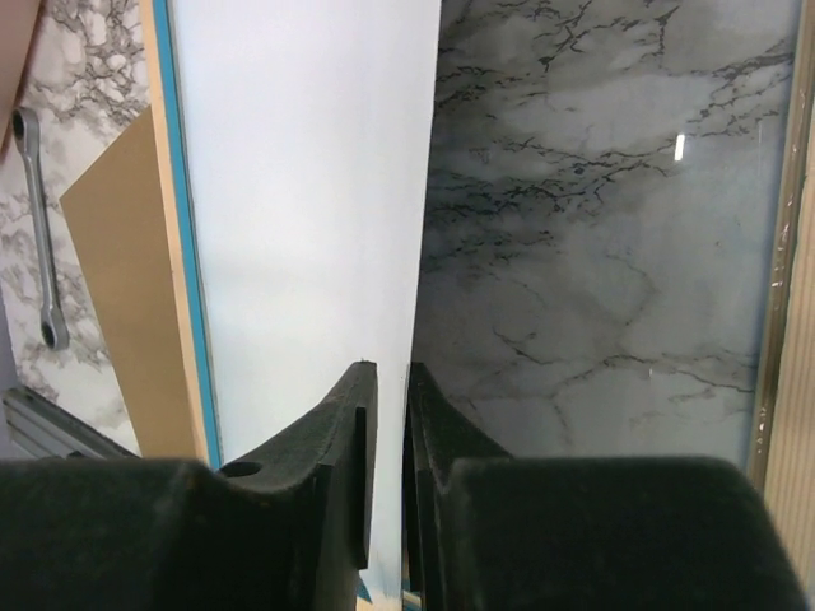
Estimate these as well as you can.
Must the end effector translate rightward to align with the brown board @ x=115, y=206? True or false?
false
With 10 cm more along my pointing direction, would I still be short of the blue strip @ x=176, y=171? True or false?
true
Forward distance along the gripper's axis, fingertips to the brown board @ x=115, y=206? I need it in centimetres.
23.4 cm
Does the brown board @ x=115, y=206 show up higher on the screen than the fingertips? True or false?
true
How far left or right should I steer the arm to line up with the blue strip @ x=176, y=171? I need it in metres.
0.137 m left
